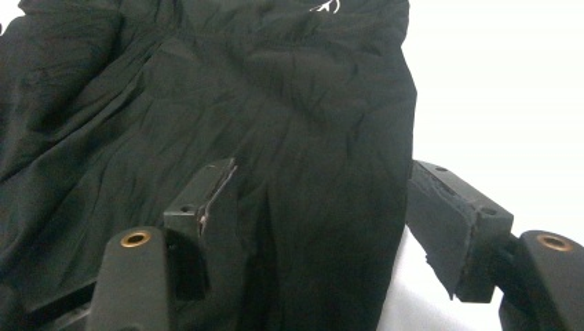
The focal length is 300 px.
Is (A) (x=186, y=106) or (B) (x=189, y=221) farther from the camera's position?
(A) (x=186, y=106)

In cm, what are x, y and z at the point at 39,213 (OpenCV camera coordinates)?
(-15.7, 3.0, 18.5)

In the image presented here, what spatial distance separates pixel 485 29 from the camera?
0.670ft

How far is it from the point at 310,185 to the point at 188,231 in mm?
111

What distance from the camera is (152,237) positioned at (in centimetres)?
6.5

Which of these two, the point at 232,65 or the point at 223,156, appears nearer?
the point at 223,156

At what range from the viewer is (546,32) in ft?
0.641

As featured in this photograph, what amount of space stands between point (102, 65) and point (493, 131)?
286 mm

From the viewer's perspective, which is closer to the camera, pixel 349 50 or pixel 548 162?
pixel 548 162

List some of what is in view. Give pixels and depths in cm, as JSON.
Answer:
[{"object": "cloth", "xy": [276, 138], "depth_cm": 19.4}]

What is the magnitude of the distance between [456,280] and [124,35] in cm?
29.9

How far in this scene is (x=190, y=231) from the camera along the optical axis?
68 millimetres

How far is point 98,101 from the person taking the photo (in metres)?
0.227

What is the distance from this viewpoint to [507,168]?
156 mm

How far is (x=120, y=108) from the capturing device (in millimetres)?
220

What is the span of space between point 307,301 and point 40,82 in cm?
25.3

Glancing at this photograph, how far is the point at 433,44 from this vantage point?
0.205m

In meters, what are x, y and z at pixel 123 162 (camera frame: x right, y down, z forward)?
(-0.113, -0.002, 0.200)
